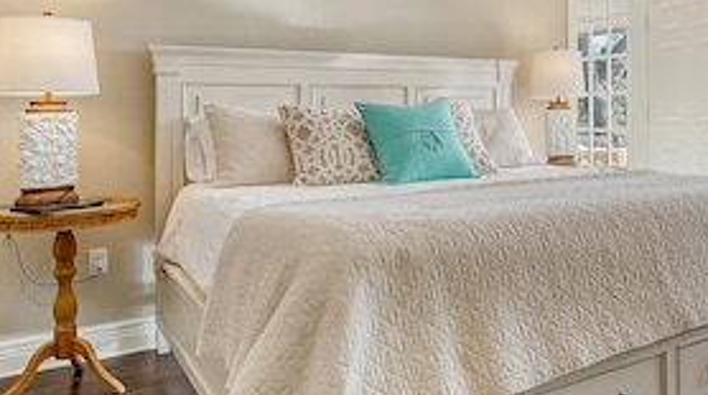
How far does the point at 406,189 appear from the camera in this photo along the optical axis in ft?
8.31

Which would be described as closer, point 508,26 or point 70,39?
point 70,39

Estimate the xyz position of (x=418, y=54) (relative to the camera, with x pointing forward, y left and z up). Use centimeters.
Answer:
(398, -39, 84)

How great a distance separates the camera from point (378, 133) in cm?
299

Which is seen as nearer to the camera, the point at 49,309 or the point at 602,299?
the point at 602,299

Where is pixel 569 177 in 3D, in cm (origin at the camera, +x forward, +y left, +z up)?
(267, -87, 8)

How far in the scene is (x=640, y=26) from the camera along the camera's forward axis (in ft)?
15.1

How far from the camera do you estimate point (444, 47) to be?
13.3 ft

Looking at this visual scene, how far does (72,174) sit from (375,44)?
1673mm

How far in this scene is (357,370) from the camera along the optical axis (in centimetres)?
150

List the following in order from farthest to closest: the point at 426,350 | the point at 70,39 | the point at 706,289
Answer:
the point at 70,39 → the point at 706,289 → the point at 426,350

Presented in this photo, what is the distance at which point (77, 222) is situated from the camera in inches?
109

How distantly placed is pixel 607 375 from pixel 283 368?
2.83 ft

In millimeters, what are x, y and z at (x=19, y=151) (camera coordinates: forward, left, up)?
(3054, 1289, 209)

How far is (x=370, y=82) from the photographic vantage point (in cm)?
371

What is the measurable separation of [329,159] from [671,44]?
2.81 metres

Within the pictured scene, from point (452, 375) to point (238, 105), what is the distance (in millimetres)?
2182

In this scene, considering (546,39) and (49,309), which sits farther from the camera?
(546,39)

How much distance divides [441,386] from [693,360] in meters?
0.90

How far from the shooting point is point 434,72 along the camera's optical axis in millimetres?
3874

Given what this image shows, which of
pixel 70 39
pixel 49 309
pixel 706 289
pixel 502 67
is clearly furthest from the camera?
pixel 502 67

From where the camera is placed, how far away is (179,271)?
297cm

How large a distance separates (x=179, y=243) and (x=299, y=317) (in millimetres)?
1542
